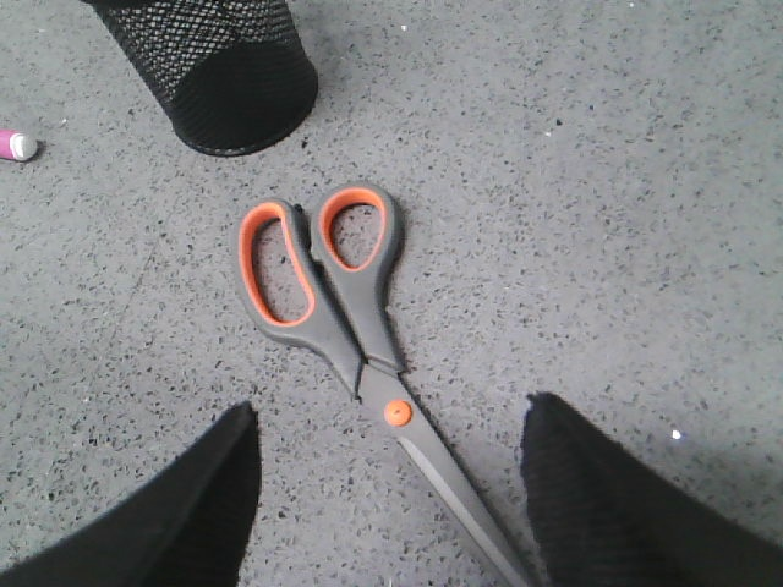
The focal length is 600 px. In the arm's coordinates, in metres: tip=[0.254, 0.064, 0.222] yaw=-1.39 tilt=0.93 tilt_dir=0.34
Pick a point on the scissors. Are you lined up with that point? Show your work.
Scissors: at (344, 324)
Going straight down, the gripper lands at: (465, 532)
Gap right in the picture ≈ -0.041 m
Gap up in the picture ≈ 0.080 m
Picture right, in the arm's axes = (cos(yaw), sin(yaw)) = (cos(-1.39), sin(-1.39)) = (0.180, -0.984)
Picture up, in the arm's axes = (-sin(yaw), cos(yaw)) = (0.984, 0.180)
Move = gap right × picture right + gap up × picture up = -0.041 × (0.180, -0.984) + 0.080 × (0.984, 0.180) = (0.071, 0.055) m
Goal = tip + move = (0.254, 0.064) + (0.071, 0.055) = (0.325, 0.119) m
Length of the move = √(0.071² + 0.055²) = 0.090 m
Lined up (within 0.02 m)? 0.090 ≥ 0.02, so no
